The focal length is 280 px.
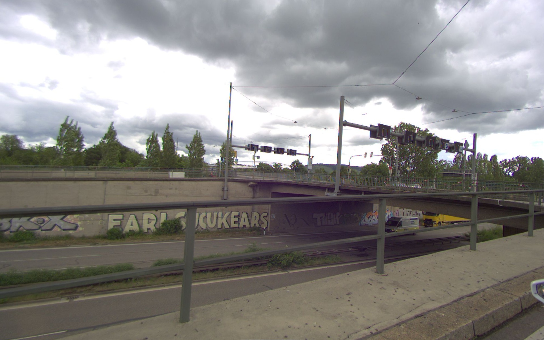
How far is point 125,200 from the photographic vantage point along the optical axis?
29.8 metres

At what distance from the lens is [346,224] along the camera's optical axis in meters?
45.8

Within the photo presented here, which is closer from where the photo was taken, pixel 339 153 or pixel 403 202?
pixel 403 202

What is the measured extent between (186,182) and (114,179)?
739 cm

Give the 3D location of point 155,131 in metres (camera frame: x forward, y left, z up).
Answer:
(41.72, 17.71, 5.81)

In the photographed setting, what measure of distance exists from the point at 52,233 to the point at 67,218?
64.1 inches

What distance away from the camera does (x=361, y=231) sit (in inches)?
1559

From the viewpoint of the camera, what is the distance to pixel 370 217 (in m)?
49.7

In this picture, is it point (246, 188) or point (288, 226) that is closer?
point (246, 188)

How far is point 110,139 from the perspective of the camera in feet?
125

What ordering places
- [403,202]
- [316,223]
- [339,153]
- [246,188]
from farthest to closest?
[316,223] > [246,188] > [339,153] > [403,202]

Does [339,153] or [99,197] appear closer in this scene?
[339,153]

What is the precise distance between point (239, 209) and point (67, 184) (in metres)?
18.5

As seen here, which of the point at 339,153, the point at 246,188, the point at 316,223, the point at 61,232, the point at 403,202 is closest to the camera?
the point at 403,202

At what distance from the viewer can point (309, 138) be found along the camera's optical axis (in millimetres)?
64262

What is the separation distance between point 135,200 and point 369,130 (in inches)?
1010

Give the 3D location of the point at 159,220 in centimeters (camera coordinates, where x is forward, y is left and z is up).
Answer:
(3154, 1290, -528)

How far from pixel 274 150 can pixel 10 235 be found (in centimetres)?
4349

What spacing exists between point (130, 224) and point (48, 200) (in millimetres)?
7564

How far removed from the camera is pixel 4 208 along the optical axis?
25.0 meters

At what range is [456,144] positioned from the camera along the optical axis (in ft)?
115

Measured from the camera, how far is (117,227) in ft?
94.5

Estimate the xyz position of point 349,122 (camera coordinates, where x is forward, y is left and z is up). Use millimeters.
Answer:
(25731, -6945, 4359)
